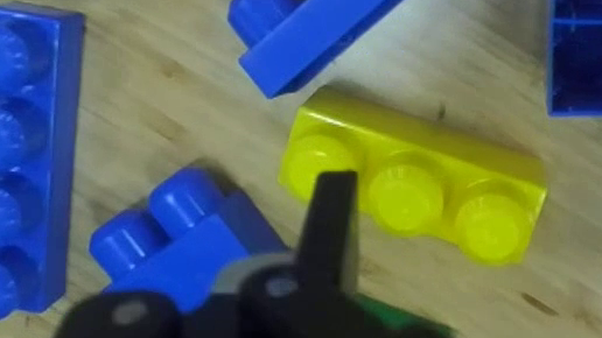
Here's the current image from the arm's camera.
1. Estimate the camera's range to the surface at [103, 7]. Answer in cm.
36.6 cm
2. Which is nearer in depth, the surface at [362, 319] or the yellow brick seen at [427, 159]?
the surface at [362, 319]
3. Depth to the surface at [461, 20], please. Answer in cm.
32.8 cm
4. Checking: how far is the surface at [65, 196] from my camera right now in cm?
39.0 cm
